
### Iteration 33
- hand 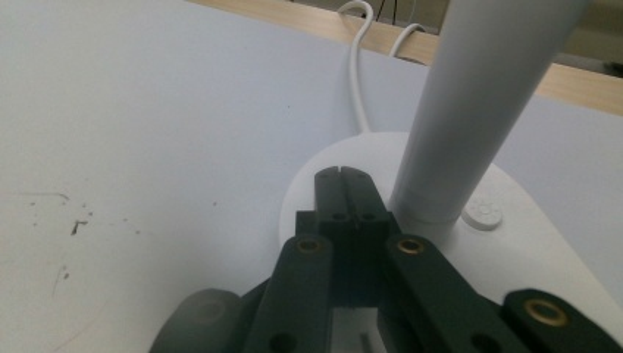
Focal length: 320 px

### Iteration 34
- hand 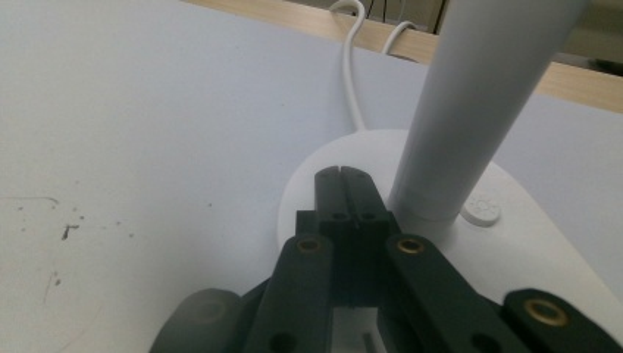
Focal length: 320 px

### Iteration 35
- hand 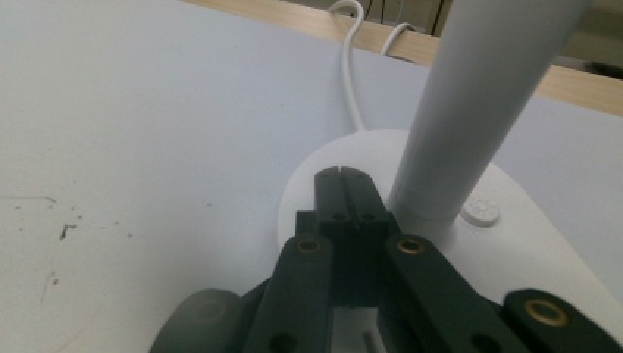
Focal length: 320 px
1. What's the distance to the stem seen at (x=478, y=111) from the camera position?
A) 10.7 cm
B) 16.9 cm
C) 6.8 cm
C
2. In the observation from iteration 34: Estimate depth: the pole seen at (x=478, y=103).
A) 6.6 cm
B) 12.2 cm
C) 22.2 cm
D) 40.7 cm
A
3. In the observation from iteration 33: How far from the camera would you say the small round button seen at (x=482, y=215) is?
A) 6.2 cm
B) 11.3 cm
B
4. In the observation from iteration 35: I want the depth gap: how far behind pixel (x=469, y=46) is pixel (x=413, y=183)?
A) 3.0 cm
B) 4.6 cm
A
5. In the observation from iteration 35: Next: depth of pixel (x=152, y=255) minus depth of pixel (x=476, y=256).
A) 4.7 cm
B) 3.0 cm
B
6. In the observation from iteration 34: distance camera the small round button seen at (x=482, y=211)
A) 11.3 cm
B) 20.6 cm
A
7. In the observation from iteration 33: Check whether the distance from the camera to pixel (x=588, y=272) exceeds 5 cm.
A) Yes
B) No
A
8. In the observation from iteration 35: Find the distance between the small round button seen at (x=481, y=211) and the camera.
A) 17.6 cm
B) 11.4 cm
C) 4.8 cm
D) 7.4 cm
B
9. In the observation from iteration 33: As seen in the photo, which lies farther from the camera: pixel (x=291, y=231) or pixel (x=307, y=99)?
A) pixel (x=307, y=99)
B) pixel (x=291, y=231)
A
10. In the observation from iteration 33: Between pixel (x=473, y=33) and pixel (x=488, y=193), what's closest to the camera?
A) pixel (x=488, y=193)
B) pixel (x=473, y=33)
B
